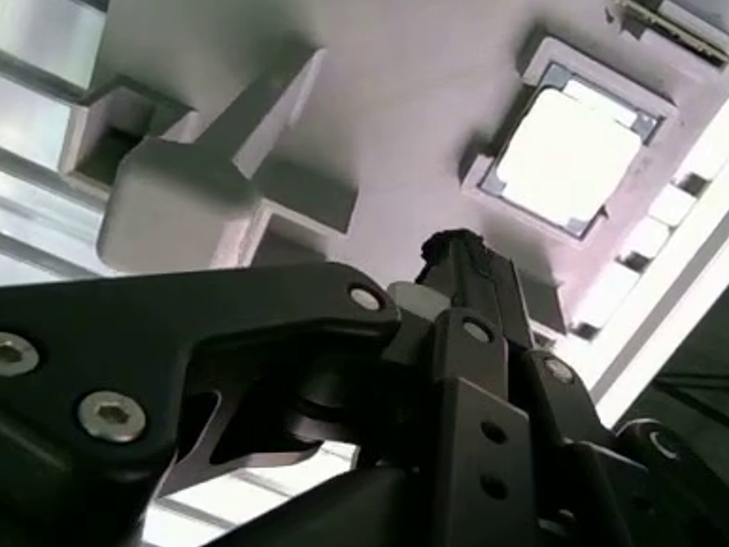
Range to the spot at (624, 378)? around 34.3 cm
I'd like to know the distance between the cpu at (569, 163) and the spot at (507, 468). around 20.8 cm
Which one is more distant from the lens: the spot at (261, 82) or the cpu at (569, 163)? the cpu at (569, 163)
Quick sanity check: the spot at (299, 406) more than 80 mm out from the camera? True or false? true
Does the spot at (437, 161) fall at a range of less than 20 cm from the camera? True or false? false
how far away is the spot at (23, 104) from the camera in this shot around 31.2 cm
